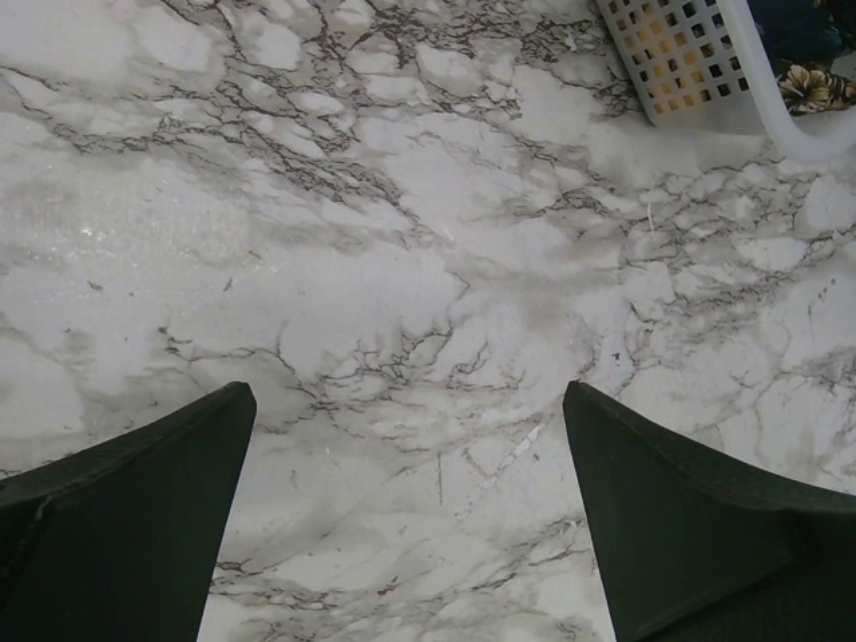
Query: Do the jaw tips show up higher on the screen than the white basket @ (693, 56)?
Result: Nope
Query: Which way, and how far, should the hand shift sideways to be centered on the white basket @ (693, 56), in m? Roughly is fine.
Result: Right: 0.14 metres
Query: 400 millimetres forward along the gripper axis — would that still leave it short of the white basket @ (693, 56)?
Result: Nope
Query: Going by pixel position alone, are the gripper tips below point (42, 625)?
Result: Nope
